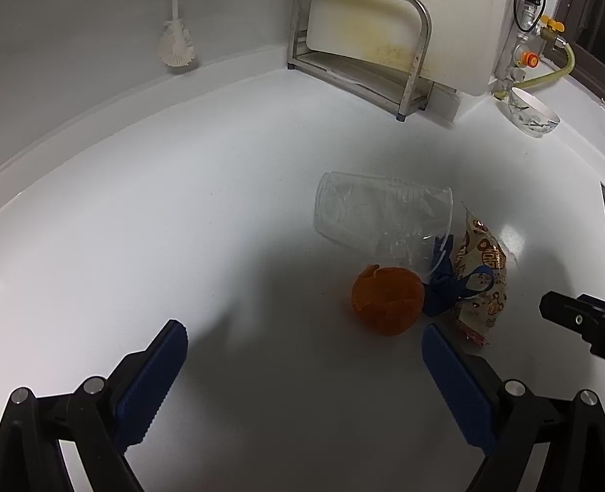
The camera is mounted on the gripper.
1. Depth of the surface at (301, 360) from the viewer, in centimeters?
17.3 cm.
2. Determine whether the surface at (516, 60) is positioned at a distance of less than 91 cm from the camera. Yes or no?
Yes.
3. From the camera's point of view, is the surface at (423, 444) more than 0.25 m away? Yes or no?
No.
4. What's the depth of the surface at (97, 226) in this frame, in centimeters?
21.4 cm.
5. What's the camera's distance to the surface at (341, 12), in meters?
0.318 m.
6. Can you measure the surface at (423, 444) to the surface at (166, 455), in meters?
0.151 m.
